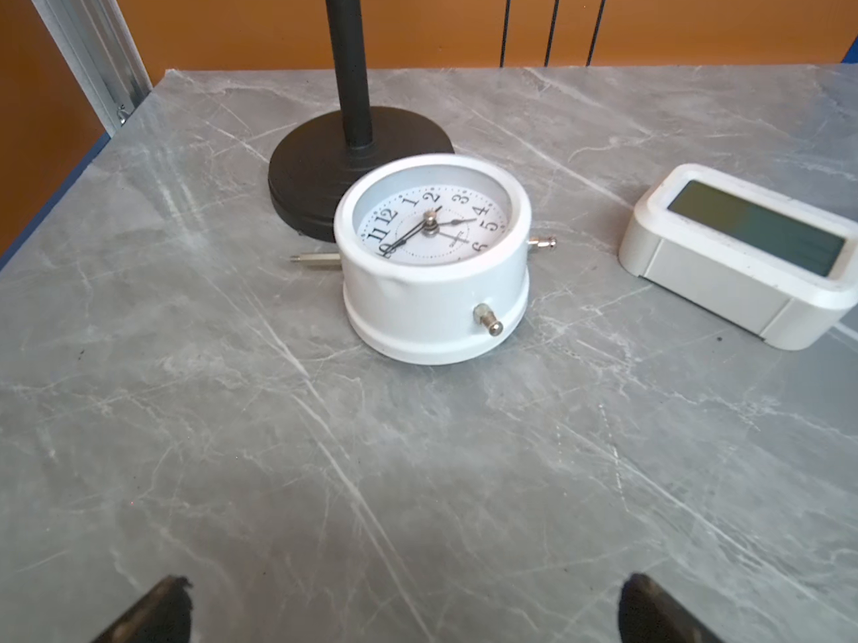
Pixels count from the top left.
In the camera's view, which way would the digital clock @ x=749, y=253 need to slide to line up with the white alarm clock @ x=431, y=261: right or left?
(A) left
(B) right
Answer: (A)
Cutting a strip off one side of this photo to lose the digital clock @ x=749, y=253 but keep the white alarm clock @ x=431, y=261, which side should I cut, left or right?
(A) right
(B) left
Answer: (A)
